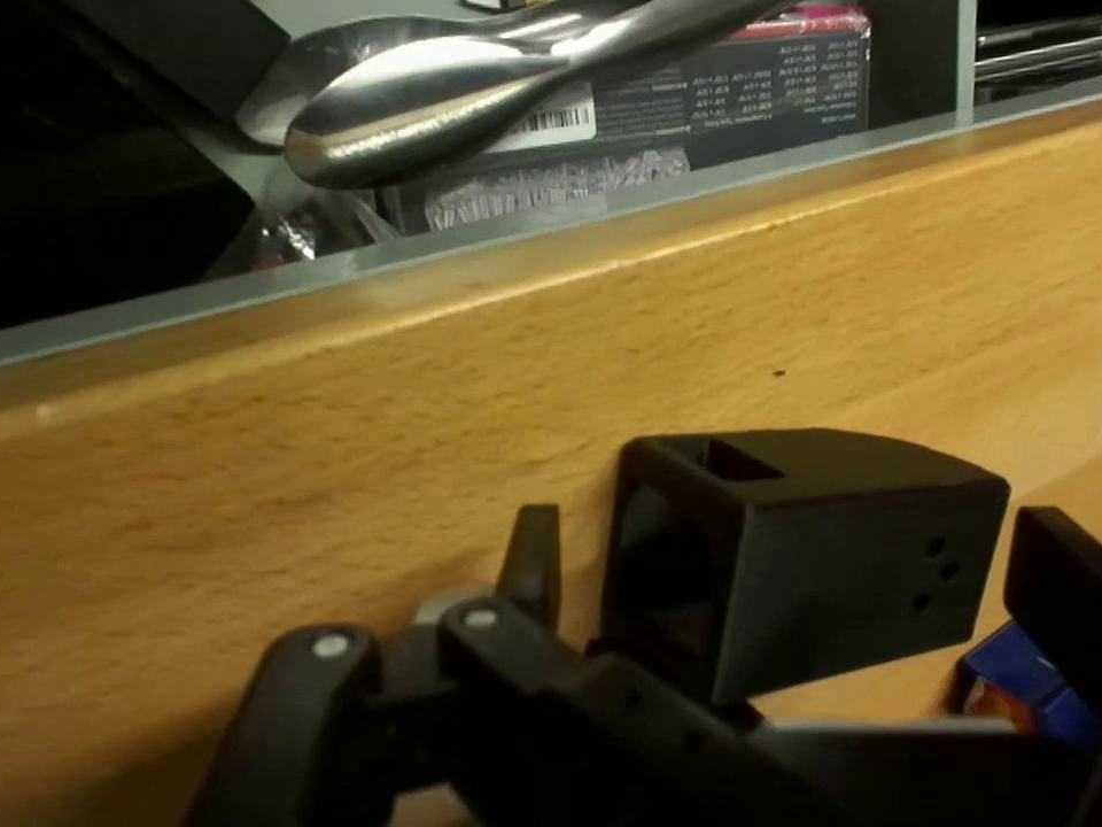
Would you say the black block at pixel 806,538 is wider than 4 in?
no
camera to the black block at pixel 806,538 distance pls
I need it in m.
0.168 m.
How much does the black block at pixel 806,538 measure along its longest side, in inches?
3.4 in or so.
